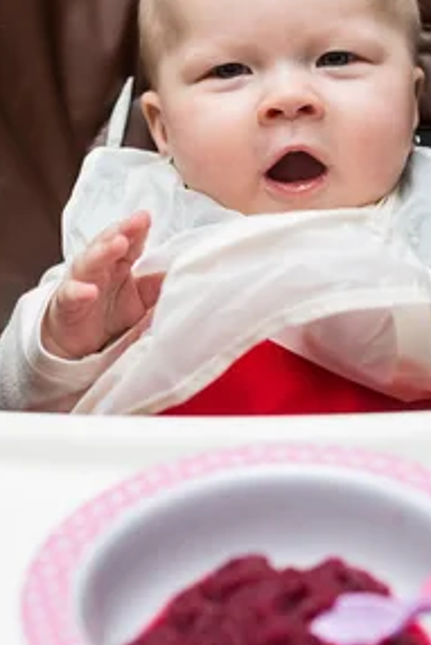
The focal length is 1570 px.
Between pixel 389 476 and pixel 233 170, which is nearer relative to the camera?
pixel 389 476

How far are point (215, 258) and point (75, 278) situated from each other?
8 centimetres

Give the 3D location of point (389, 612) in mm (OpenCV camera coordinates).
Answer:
(61, 102, 551)

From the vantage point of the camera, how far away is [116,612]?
1.90 feet

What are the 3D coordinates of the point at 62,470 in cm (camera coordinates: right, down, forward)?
(-7, 7, 74)

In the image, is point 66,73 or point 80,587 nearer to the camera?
point 80,587

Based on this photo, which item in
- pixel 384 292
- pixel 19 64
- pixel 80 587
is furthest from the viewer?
pixel 19 64

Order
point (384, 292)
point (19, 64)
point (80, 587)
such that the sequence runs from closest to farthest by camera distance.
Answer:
1. point (80, 587)
2. point (384, 292)
3. point (19, 64)

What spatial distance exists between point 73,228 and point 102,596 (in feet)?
1.88

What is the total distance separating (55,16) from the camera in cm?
116

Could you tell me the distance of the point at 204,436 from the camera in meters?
0.75

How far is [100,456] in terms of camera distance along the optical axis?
75cm

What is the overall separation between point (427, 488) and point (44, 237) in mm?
610

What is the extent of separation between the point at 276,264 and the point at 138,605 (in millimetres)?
364

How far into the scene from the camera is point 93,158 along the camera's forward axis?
3.74 feet

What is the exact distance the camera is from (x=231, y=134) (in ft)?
3.35

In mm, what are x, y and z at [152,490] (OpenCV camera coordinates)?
(-24, 63, 592)

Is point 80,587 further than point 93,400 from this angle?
No

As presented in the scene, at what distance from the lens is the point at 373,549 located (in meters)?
0.60

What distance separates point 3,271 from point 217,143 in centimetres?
19

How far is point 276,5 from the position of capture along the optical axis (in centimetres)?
102

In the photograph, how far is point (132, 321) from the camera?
101 cm
